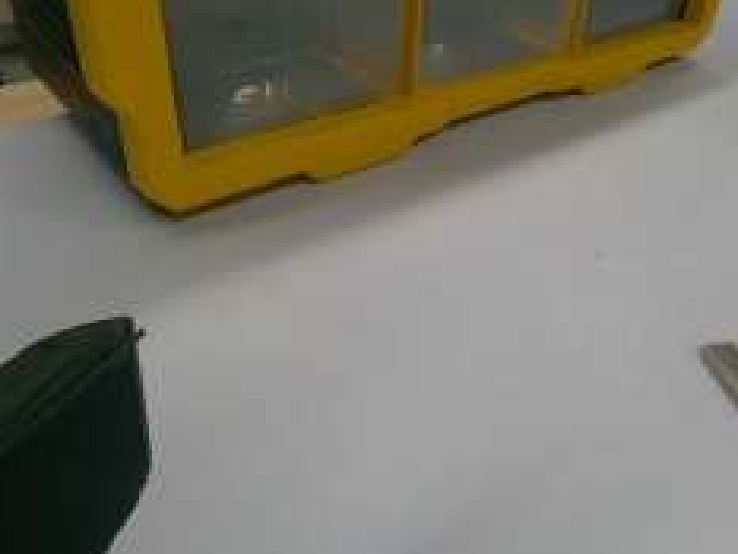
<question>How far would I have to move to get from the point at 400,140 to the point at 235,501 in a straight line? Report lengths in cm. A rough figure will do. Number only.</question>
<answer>20</answer>
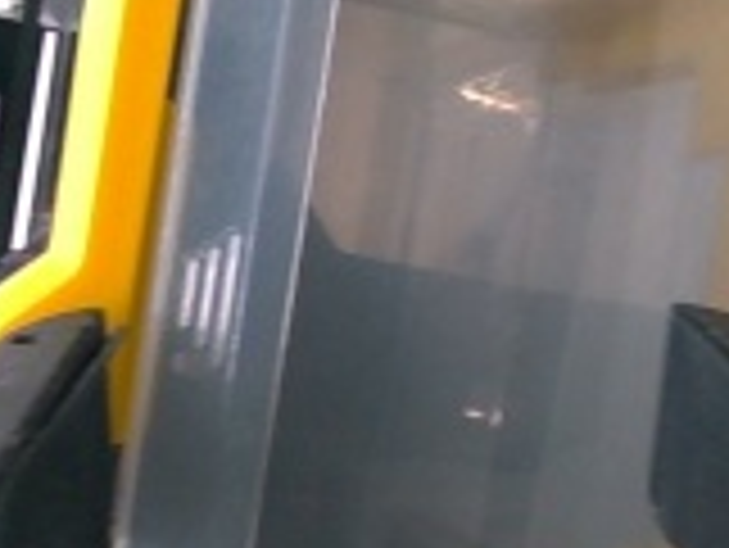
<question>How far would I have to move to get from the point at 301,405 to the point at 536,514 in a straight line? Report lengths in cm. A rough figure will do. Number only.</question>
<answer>3</answer>
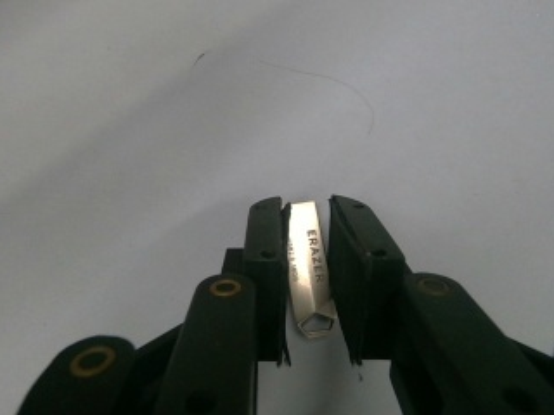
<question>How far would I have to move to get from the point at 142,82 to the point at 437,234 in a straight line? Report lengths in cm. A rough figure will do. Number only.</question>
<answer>11</answer>
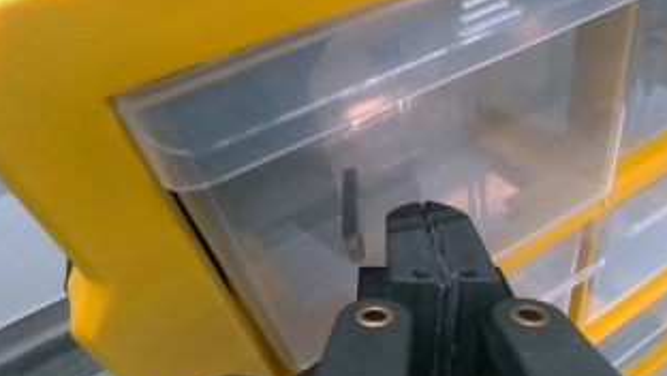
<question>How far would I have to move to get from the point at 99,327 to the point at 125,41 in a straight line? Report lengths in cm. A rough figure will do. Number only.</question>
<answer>5</answer>
